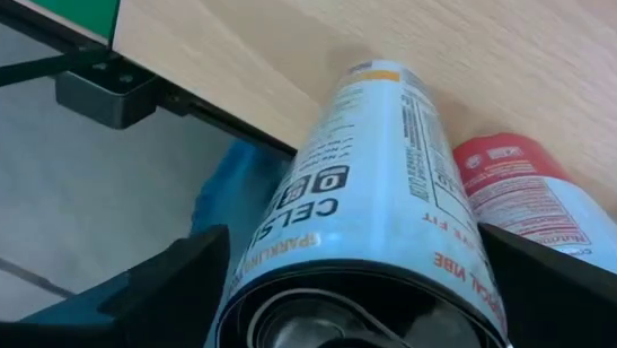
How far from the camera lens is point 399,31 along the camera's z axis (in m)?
0.182

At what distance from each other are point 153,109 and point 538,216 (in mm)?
248

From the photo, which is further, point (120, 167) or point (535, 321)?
point (120, 167)

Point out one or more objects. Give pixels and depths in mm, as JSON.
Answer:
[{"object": "white can", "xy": [372, 218], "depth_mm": 78}]

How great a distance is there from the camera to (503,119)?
0.624 ft

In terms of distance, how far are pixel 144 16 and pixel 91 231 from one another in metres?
1.601

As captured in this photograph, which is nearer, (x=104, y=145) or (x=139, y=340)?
(x=139, y=340)

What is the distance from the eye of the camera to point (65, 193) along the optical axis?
4.854 feet

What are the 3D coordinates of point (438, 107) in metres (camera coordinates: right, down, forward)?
(0.070, -0.035, 0.195)

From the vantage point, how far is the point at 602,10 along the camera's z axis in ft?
0.524

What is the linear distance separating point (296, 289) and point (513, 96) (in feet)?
0.549

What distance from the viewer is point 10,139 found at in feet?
4.597

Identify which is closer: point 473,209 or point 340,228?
point 340,228

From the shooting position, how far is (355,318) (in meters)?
0.074

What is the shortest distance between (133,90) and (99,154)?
1.260 meters

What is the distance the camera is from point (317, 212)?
0.083 meters

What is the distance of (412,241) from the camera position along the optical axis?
0.074m

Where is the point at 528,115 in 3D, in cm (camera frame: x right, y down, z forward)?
(11.5, -3.0, 18.7)
